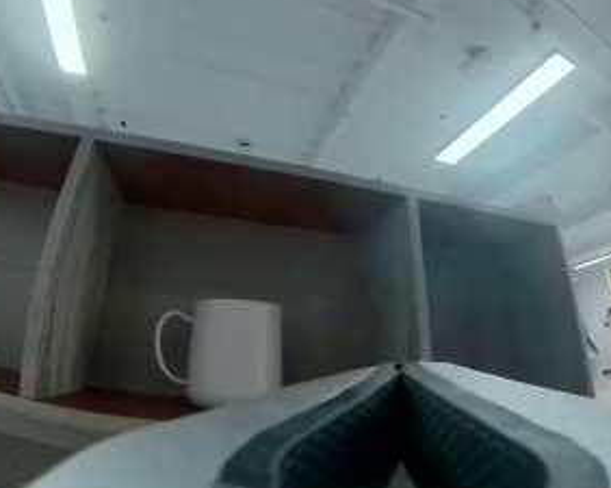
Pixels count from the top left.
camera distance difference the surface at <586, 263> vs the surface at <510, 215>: 11.2 feet
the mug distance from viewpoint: 0.9 feet
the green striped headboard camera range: no green striped headboard in this image
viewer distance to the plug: plug not found
